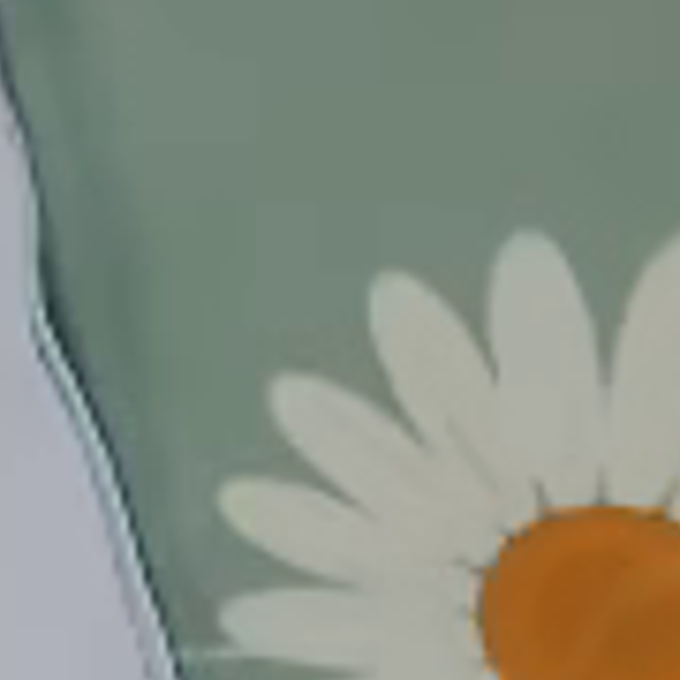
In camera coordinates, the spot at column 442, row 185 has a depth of 0.26 m.
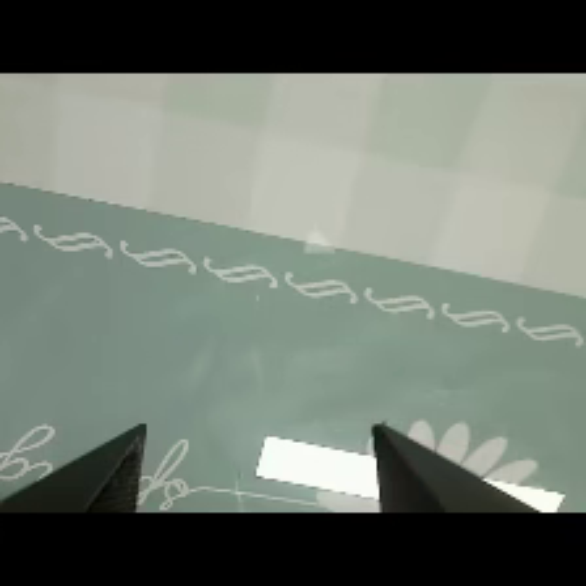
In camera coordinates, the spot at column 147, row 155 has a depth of 0.25 m.
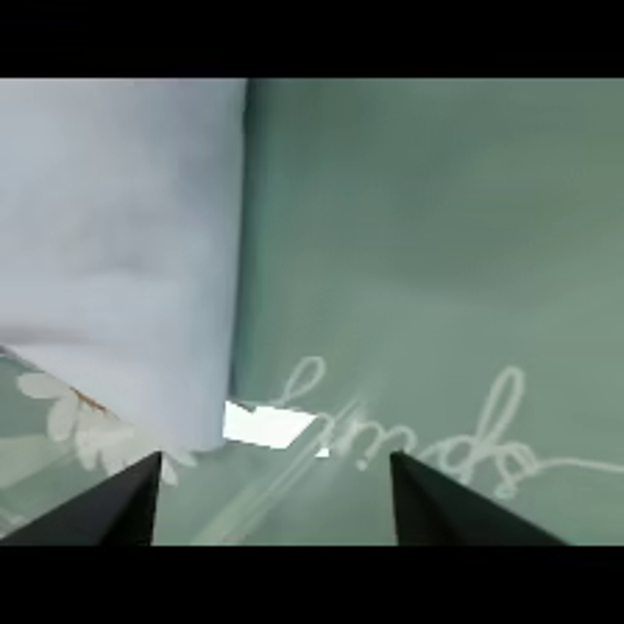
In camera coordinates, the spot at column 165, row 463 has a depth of 0.30 m.
